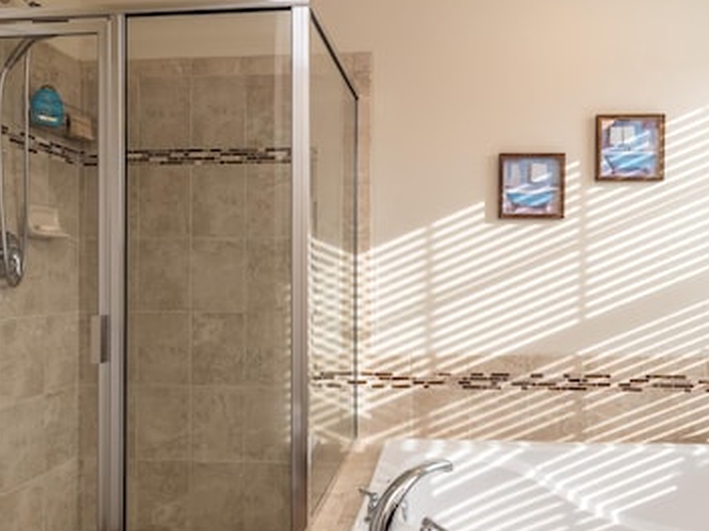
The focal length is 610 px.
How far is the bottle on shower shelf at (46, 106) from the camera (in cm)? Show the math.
Edges: (48, 84), (48, 128)
True size ≈ 12.5 cm
Size in pixels = 128 − 84 = 44 px
Distance from the camera = focal length × true size ÷ size in pixels = 610 × 12.5 ÷ 44 = 173.3 cm
